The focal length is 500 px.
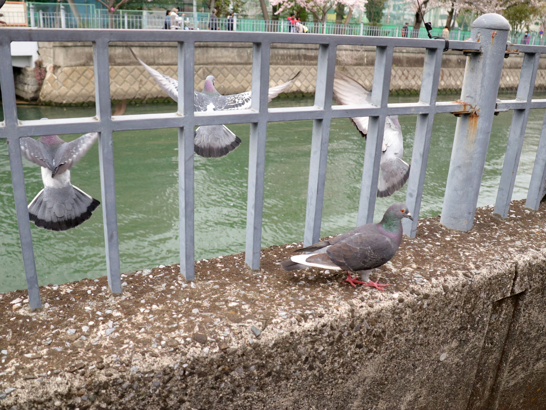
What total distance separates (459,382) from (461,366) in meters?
0.08

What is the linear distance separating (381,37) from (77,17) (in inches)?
668

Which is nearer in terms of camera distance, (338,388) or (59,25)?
(338,388)

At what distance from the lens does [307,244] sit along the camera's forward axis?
220 centimetres

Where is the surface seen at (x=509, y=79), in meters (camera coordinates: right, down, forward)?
(10.56, -5.59, 22.58)

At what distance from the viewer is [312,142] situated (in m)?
1.95

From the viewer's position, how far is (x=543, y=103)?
2634mm

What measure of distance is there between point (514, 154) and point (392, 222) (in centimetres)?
104

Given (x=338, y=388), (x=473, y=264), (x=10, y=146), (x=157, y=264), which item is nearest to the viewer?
(x=10, y=146)

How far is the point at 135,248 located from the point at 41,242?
0.88 meters

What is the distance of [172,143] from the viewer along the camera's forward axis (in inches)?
364

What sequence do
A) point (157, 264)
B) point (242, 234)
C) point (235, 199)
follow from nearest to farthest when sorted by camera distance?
point (157, 264), point (242, 234), point (235, 199)

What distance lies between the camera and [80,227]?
500cm

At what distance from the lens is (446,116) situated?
1327 cm

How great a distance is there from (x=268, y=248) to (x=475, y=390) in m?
1.19

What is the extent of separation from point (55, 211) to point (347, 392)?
181cm

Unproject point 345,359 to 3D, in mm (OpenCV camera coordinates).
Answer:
(265, 559, 1831)

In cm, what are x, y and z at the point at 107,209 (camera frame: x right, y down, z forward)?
(-57, 2, 172)

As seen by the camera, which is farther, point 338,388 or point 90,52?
point 90,52

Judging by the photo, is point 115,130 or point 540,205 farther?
point 540,205

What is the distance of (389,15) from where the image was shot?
103ft

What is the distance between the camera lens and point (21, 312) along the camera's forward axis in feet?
5.61

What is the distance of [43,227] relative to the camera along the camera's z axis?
2683 millimetres
